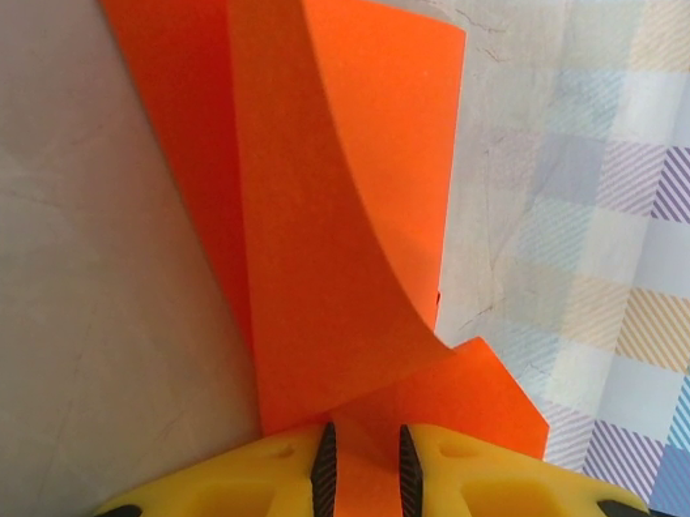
(1) Which is further off, the point at (322, 503) or the point at (442, 180)? Answer in JSON.
Solution: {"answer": "point at (442, 180)"}
(2) I'm checking: the point at (561, 131) further than 0.1 m from the camera? Answer in JSON.
Solution: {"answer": true}
(3) distance the point at (318, 29) and the point at (7, 255)
(Unit: m) Answer in JSON.
Solution: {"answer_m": 0.050}
(4) which of the point at (7, 255) and the point at (318, 29) does the camera see from farther away
Answer in JSON.
Solution: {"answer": "point at (318, 29)"}
(5) Give the depth of the point at (242, 319) relative to the camera. (Unit: m) Answer in JSON.
Solution: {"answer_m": 0.077}
